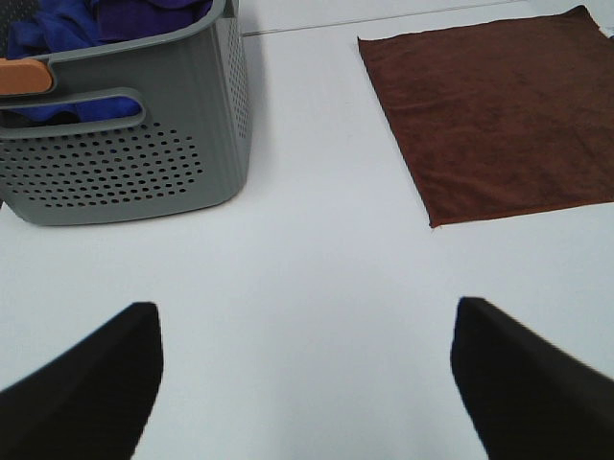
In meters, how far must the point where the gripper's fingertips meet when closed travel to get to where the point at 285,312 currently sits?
0.281

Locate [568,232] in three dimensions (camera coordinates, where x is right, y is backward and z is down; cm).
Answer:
(23.9, -43.3, 2.1)

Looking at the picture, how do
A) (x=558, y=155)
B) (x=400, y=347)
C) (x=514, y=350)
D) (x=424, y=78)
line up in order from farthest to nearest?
(x=424, y=78)
(x=558, y=155)
(x=400, y=347)
(x=514, y=350)

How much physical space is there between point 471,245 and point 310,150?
199 millimetres

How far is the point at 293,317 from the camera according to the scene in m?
0.393

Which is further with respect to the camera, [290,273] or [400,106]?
[400,106]

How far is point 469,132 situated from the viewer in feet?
1.717

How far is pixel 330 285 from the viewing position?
0.411 metres

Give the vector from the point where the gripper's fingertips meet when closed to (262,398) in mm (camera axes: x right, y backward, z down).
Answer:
(-32, -231, 108)

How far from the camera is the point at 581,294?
39.3cm

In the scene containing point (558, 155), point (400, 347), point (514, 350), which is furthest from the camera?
point (558, 155)

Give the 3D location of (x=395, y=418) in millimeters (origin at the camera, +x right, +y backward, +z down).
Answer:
(64, -338, 148)

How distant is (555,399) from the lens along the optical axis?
0.255ft

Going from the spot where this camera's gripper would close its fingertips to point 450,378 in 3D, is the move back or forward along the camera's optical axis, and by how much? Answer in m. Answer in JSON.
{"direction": "forward", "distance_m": 0.233}

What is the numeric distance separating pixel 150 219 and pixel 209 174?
0.086 metres

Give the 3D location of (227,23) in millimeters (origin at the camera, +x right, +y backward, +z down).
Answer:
(-65, -399, -156)

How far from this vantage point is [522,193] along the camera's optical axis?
0.464 meters

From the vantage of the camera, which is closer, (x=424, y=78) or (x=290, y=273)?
(x=290, y=273)

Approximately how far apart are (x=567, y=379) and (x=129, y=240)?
0.431 m

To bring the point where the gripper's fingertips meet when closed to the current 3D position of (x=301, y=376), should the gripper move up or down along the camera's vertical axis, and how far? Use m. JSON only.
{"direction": "down", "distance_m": 0.095}

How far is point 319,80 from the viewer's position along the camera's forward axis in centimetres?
60.9

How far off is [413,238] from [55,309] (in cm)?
32.3

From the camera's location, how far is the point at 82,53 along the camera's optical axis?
32.0 centimetres

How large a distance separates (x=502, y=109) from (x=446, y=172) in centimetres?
12.4

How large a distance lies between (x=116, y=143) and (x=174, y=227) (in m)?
0.109

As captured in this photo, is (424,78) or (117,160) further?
(424,78)

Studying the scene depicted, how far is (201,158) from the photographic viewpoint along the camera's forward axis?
41.8 cm
